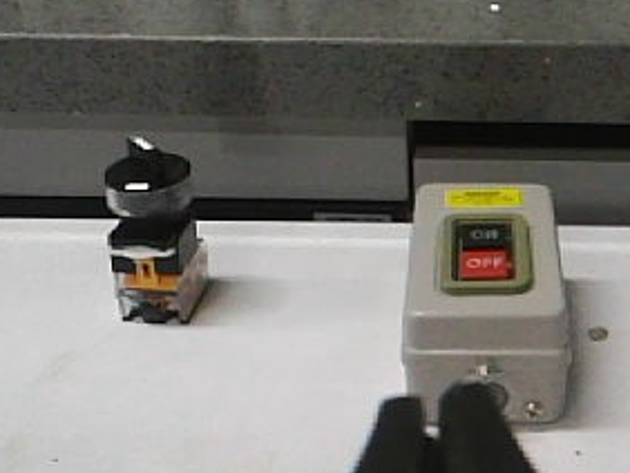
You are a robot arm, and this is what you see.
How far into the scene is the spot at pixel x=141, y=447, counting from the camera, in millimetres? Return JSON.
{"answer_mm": 407}
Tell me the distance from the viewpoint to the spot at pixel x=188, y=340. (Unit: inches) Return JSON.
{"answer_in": 18.3}
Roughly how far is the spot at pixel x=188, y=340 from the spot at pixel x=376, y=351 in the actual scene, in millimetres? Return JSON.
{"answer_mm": 78}
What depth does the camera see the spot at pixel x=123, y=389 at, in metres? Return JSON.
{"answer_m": 0.438}
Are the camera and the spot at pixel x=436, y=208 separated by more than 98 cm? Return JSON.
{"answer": false}
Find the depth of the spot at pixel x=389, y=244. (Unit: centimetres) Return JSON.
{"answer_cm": 52.2}
